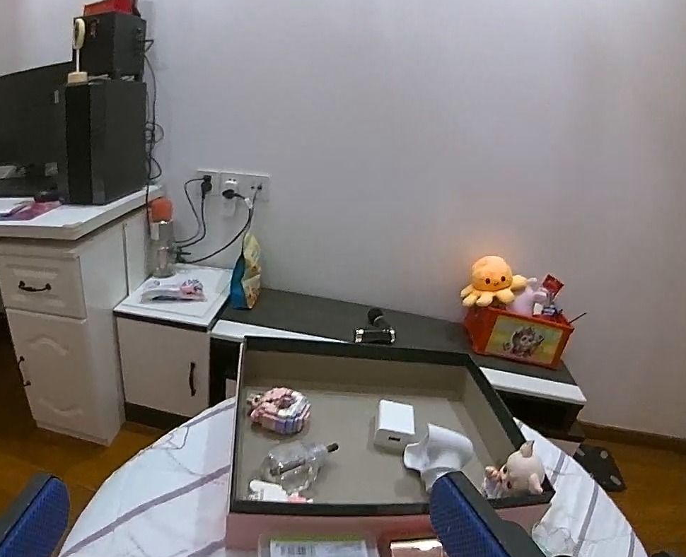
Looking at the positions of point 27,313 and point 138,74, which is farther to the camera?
point 138,74

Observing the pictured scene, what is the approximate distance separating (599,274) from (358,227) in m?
0.934

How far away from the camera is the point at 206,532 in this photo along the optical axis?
11.24 inches

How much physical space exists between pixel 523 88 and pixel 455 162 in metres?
0.370

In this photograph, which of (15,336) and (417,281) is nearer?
(15,336)

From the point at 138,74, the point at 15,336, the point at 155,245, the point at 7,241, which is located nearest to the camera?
the point at 7,241

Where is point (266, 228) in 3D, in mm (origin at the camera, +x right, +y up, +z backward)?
(-253, 170, -1450)

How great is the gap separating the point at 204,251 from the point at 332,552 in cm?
132.6

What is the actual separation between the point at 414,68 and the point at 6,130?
4.582 feet

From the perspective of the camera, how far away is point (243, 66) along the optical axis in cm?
126.4

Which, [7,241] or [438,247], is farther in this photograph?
[438,247]

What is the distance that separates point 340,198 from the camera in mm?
1412

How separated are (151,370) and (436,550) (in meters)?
1.155

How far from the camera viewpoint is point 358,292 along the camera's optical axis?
151.7 cm

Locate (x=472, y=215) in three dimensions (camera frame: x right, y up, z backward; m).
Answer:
(0.436, 0.219, -1.412)

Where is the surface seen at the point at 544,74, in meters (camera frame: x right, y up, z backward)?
(0.704, 0.693, -1.237)

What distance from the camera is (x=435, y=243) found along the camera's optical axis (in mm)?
1451

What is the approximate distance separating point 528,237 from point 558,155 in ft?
1.024

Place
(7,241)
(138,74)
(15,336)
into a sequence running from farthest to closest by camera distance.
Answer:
(138,74), (15,336), (7,241)

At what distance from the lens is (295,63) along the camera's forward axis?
4.137 feet

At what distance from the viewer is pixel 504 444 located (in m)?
0.414

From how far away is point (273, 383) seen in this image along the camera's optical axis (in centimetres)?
48.2

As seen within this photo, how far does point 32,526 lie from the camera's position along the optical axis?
0.065 meters
